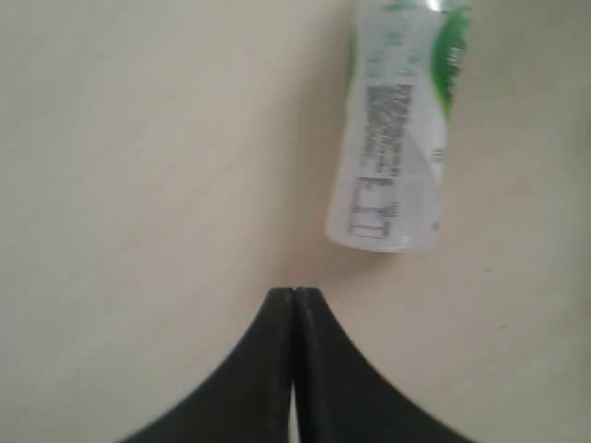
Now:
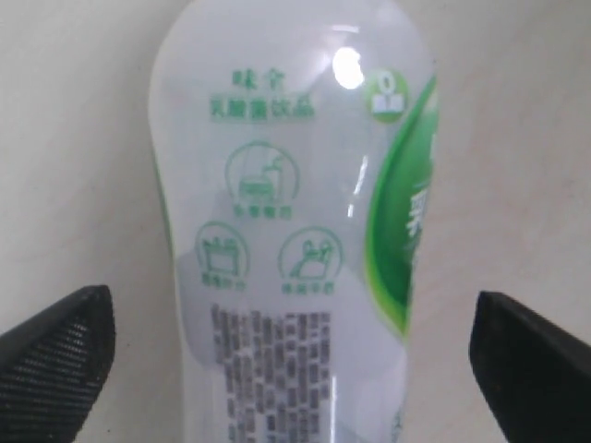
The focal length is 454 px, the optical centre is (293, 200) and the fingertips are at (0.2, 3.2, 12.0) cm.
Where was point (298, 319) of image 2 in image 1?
[400, 87]
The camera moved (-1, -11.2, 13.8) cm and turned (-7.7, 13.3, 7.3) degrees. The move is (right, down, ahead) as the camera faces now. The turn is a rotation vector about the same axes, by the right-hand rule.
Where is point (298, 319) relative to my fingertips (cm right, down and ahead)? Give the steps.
Match in image 1: (400, 87)
Lens distortion: small
With the camera's turn undone = (400, 87) rotated by (7.7, -13.3, -7.3) degrees = (276, 17)
Parallax in y = 17 - 319 = -302 px
Pixels from centre = 17 - 200 = -183 px
Depth = (focal length × move down - pixels from centre × move ahead) / parallax = (454 × (-11.2) - (-183) × 13.8) / (-302) = (-5084.8 - (-2525.4)) / (-302) = -2559.4 / (-302) = 8.5 cm
Right of the camera = (x - centre x) × depth / focal length = (298 - 293) × 8.5 / 454 = 0.1 cm
Down from the camera = (y - centre y) × depth / focal length = (319 - 200) × 8.5 / 454 = 2.2 cm
From the fingertips = (right, down, depth) - fingertips = (0.1, 2.2, 8.5) - (0.2, 3.2, 12.0) = (-0.1, -1.0, -3.5) cm
Would closing now pinch that exact spot? no
